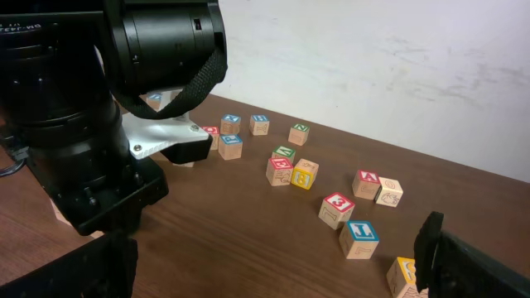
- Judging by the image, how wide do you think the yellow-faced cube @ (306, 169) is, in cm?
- 3.1 cm, roughly.
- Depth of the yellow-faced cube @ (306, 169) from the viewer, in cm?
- Its depth is about 40.0 cm.
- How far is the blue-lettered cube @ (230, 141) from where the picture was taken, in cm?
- Depth: 43.7 cm.
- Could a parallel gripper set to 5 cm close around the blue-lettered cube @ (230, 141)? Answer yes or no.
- Yes.
